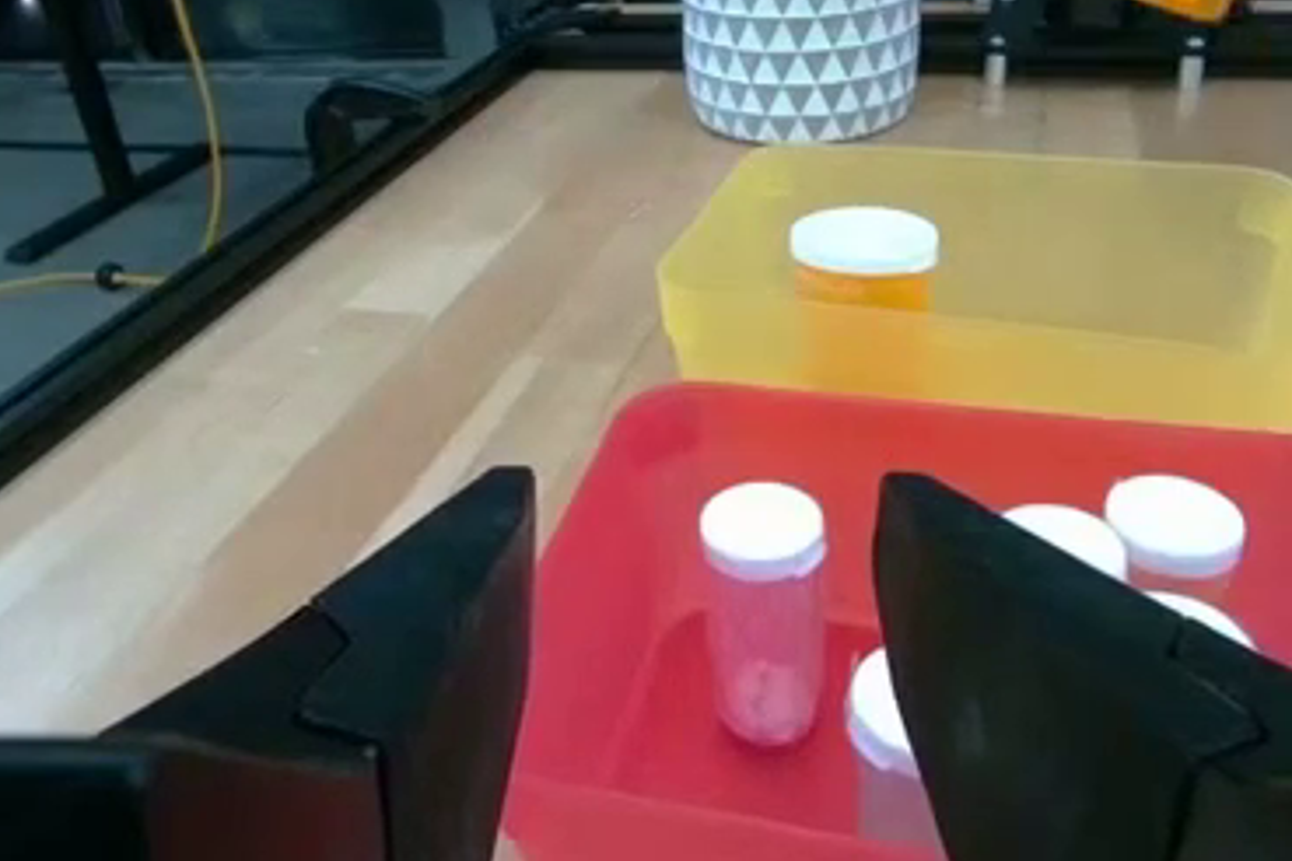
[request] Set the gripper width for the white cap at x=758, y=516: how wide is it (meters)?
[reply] 0.025 meters
